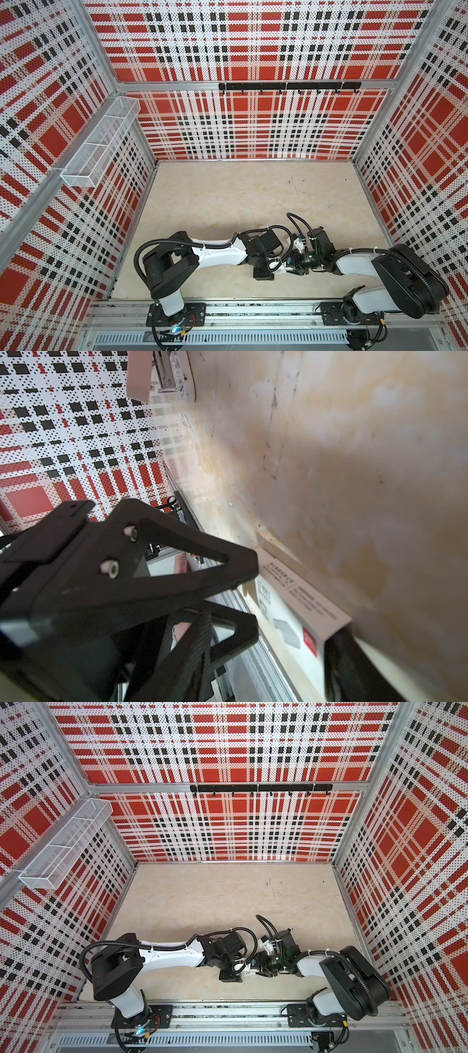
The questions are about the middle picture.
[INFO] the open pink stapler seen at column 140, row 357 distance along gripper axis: 12.7 cm.
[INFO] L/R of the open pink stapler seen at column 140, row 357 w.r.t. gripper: Left.
